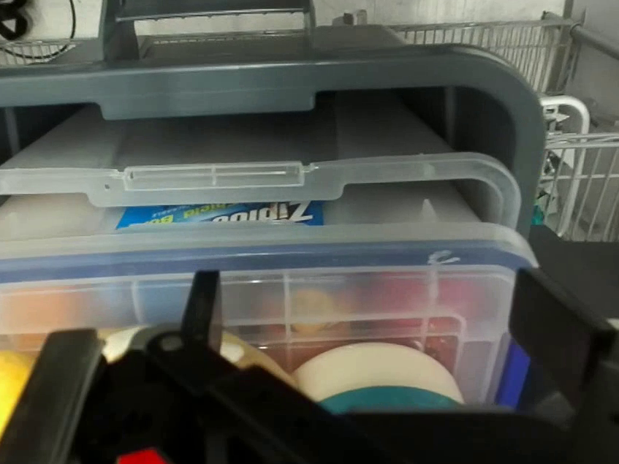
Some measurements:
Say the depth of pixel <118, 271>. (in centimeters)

It's roughly 29.3 centimeters from the lens.

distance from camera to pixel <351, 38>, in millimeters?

I'd say 496 millimeters.

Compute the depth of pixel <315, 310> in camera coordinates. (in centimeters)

That's 31.4 centimeters.

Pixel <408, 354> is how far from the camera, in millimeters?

The depth is 328 millimeters.

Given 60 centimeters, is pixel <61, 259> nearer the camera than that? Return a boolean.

true

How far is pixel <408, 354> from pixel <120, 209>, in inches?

That's roughly 8.4 inches.

